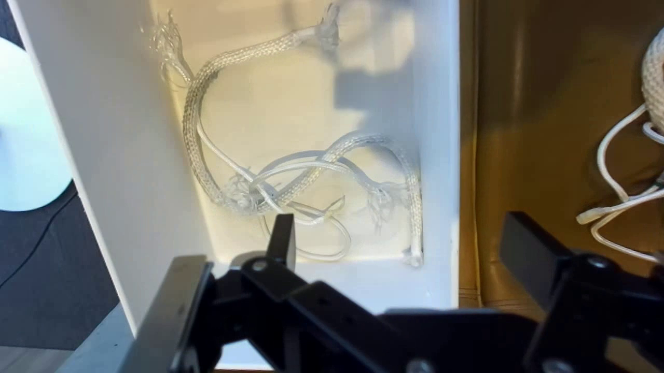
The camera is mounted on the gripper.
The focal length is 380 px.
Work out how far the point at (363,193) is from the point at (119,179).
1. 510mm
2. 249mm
2
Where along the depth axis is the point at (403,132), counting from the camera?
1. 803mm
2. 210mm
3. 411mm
3
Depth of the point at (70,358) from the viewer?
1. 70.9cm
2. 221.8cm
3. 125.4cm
1
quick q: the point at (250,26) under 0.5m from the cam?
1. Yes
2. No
1
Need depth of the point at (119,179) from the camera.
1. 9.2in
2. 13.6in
2
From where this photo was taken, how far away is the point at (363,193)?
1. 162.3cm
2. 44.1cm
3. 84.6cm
2
